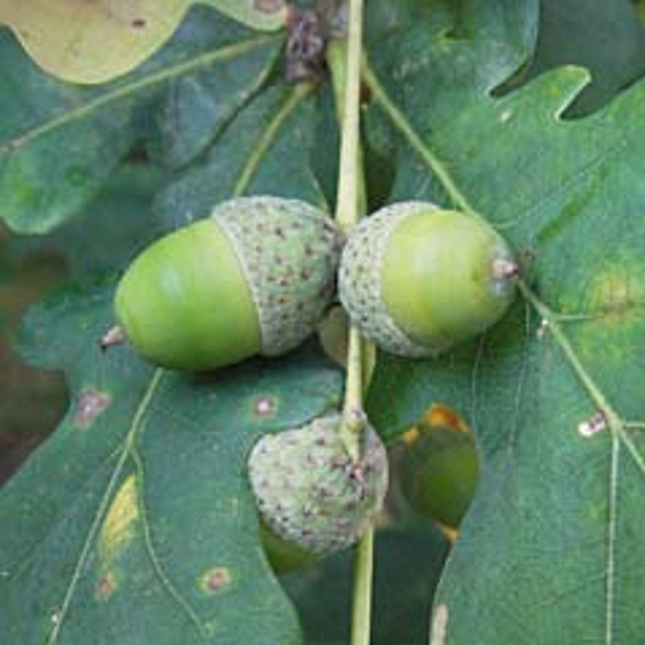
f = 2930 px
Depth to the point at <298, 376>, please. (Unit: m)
Close to 0.324 meters.

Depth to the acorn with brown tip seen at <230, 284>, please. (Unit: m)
Close to 0.314 meters.

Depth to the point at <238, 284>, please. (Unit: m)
Close to 0.314 meters.

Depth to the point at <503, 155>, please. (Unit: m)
Close to 0.331 meters.

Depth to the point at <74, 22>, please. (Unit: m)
Close to 0.341 meters.

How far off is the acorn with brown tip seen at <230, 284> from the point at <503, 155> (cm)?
That's roughly 3.8 centimeters.

